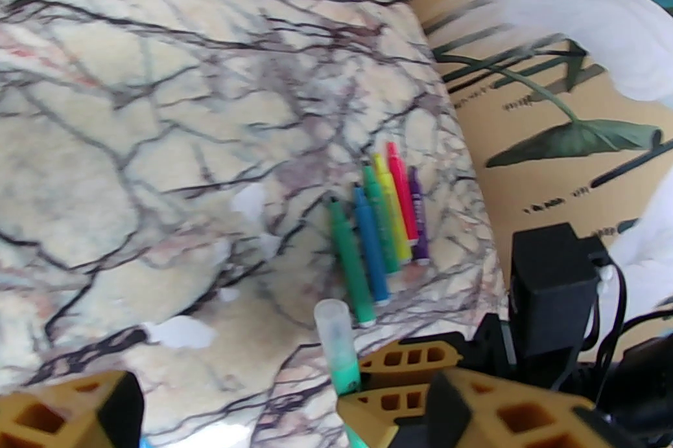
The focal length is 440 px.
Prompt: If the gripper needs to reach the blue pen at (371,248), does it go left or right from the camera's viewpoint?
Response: Right

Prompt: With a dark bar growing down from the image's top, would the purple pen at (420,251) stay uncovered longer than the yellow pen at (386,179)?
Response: Yes

